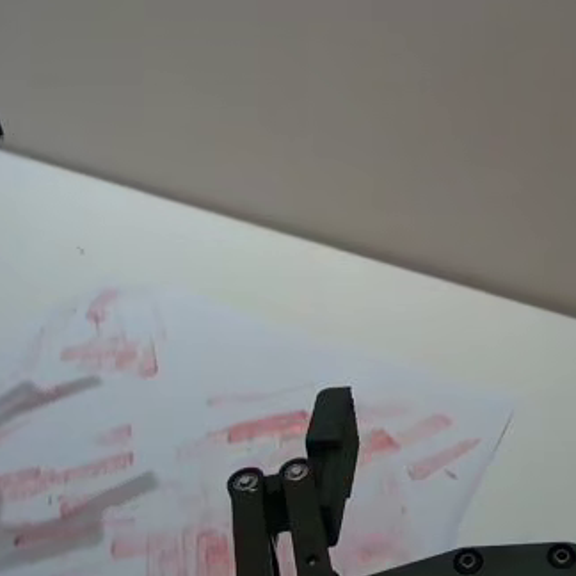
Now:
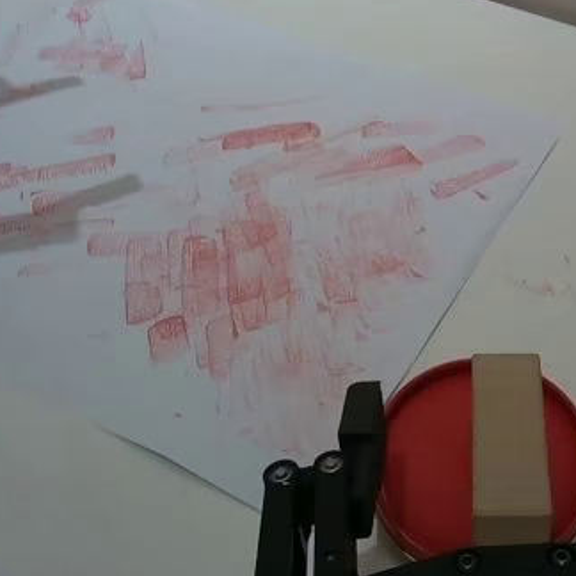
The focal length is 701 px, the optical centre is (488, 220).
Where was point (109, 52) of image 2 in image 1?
[123, 350]
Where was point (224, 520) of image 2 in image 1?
out of view
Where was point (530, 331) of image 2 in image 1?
out of view
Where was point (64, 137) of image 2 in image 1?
[87, 438]
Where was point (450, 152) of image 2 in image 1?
[423, 433]
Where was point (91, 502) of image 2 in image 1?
out of view
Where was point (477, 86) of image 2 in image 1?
[442, 367]
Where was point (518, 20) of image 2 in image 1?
[472, 300]
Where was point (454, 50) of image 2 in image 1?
[420, 333]
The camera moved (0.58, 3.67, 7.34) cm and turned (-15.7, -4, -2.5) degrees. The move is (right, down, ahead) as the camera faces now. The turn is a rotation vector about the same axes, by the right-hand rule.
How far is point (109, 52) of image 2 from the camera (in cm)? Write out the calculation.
In image 1: (123, 350)
Lens distortion: small
Corrected for the turn = (123, 350) rotated by (15.7, 4, 2.5) degrees = (185, 141)
Parallax in y = 141 - 52 = 89 px
Pixels from centre = 141 - 220 = -79 px
Depth = (focal length * move down - pixels from centre * move ahead) / parallax = (701 * 3.67 - (-79) * 7.34) / 89 = (2572.67 - (-579.86)) / 89 = 3152.53 / 89 = 35.4 cm
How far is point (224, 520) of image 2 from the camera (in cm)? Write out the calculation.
In image 1: out of view, so can't triangulate
Depth by eye ~ 19.0 cm
